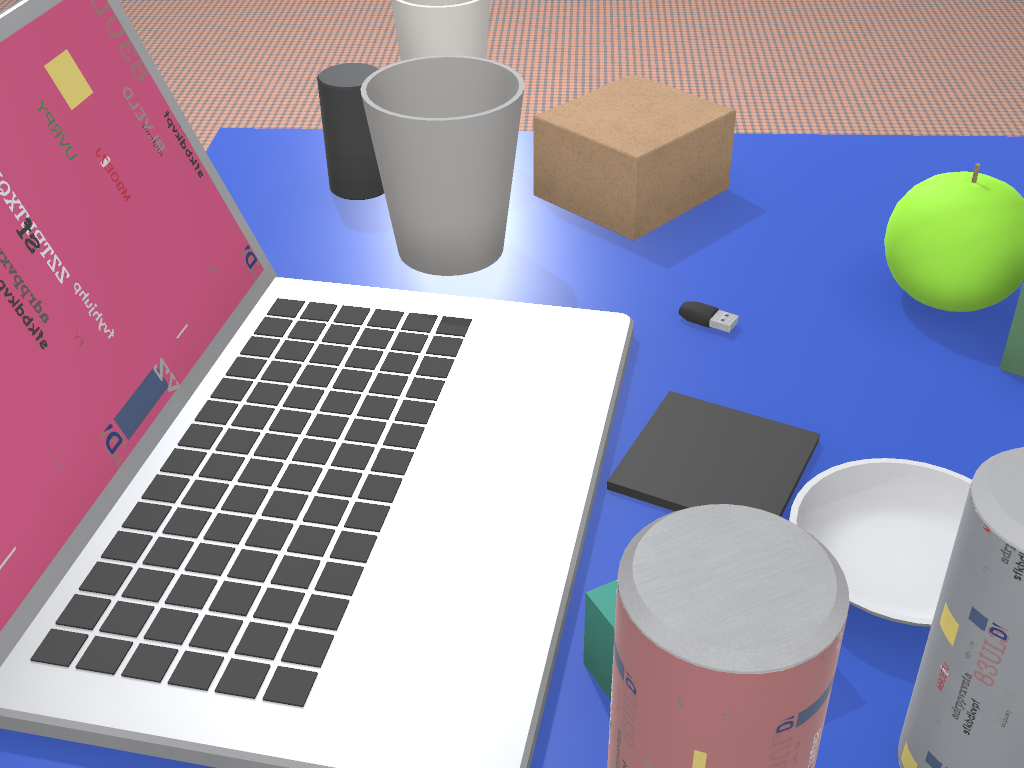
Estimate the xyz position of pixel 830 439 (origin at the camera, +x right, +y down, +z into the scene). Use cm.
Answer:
(15.4, 2.7, 58.8)

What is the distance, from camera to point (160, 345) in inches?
23.19

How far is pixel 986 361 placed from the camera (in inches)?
25.11

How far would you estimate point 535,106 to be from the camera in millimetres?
2952

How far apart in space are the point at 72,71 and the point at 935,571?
17.74 inches

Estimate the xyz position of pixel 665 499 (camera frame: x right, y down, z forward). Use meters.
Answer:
(0.069, 0.052, 0.547)

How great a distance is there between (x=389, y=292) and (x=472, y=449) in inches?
5.79

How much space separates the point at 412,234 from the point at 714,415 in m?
0.21

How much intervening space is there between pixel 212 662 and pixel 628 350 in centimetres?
27.8

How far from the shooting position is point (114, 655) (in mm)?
468

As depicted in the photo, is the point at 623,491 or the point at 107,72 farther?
the point at 107,72

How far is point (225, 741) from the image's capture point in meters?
0.44

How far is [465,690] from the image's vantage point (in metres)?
0.45

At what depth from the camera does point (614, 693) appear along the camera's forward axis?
37.4 cm

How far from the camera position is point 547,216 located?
0.77 m

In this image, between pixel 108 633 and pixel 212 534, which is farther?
pixel 212 534

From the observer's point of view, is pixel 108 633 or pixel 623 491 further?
pixel 623 491
